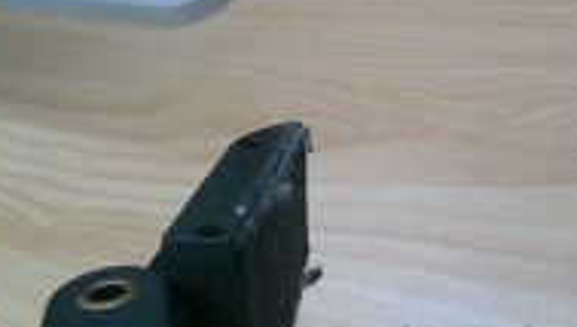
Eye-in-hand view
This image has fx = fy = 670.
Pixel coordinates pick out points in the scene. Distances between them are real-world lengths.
What's the as-the-crow-flies distance from pixel <50, 276> to pixel <477, 135>? The distance is about 15.2 cm.
If you stretched a string from pixel <462, 148> straight to pixel <380, 166>, how long would it be? Close to 2.9 cm.
Estimate how far from the lens pixel <343, 197> is. Around 22.2 cm.
Tell me the distance between pixel <77, 126> and pixel <343, 197>. The distance is about 13.5 cm.
Find the distance between pixel <462, 148> and the camera. I'd say 21.9 cm.
Could you estimate how far pixel <477, 135> is from the camera? I'd say 22.1 cm.
How far does pixel <380, 166> lie from the point of view of this shot? 22.6 cm or so.
In this picture, how far from the camera is pixel <50, 276>? The depth is 24.2 cm.
